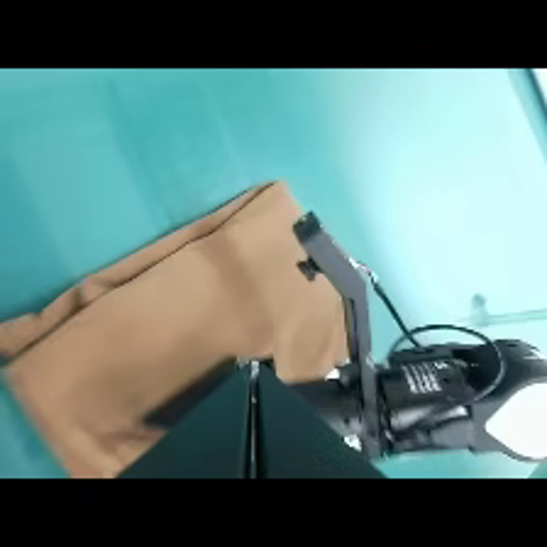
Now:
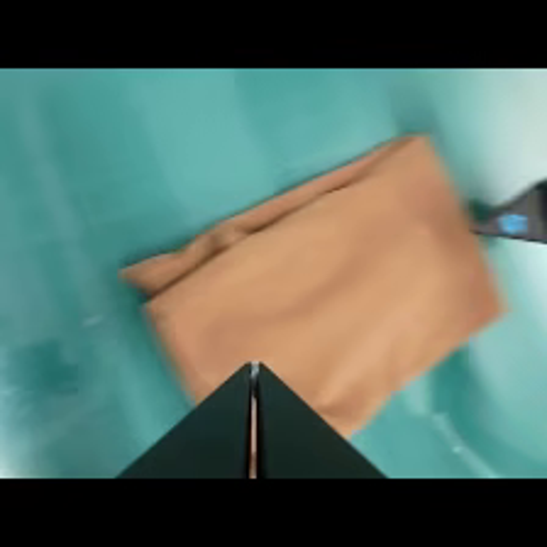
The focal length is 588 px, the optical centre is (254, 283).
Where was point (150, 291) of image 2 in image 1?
[4, 357]
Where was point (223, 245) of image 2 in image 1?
[85, 302]
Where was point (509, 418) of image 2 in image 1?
hidden
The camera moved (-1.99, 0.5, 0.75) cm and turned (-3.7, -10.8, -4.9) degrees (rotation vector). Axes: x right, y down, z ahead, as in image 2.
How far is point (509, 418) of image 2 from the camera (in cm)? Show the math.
Same point in image 1: hidden, so can't triangulate
Estimated depth: about 57.6 cm
